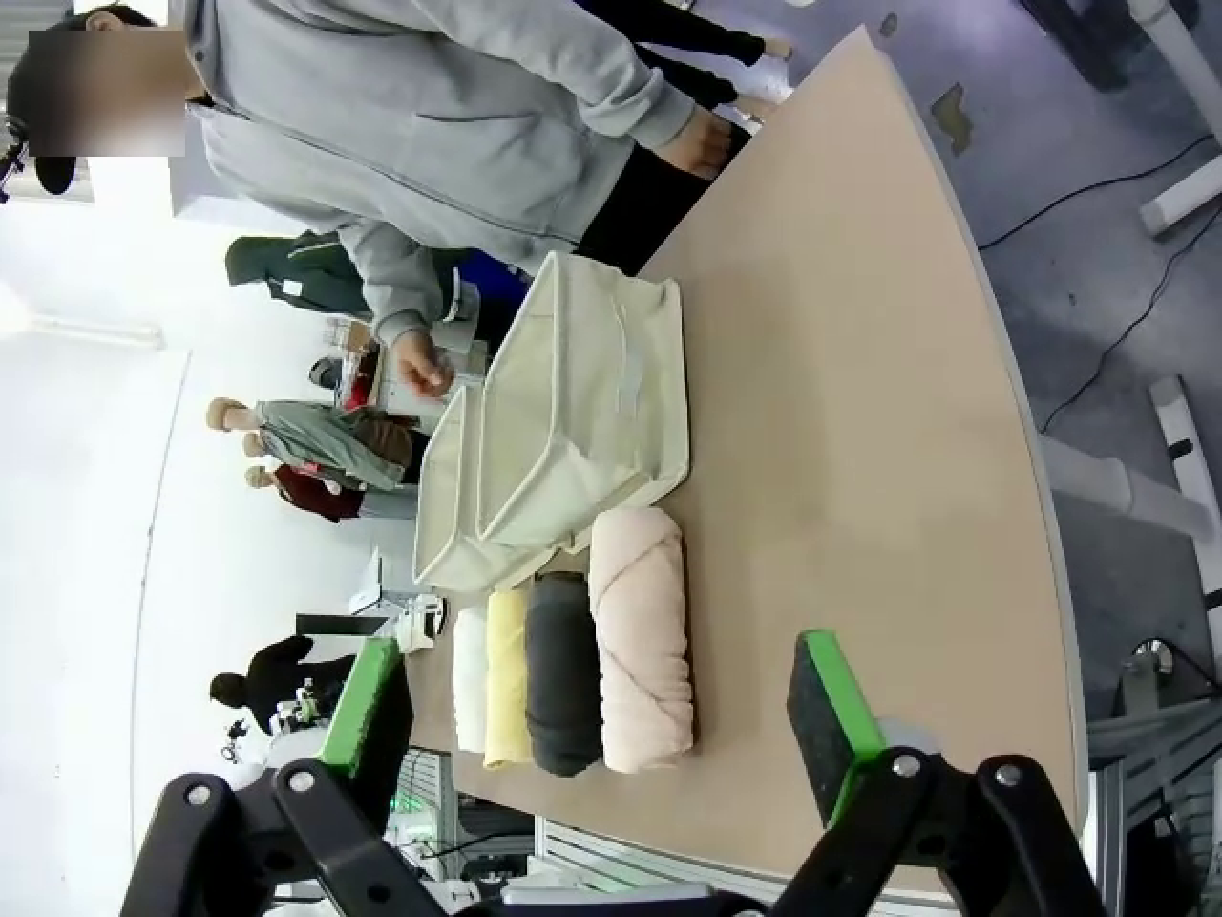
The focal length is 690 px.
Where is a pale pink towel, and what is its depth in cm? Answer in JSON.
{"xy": [638, 602], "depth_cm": 53.7}
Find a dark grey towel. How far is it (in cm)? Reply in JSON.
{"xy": [562, 650], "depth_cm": 65.8}
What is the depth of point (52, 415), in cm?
412.7
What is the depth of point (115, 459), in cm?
430.2
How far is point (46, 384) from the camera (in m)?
4.20
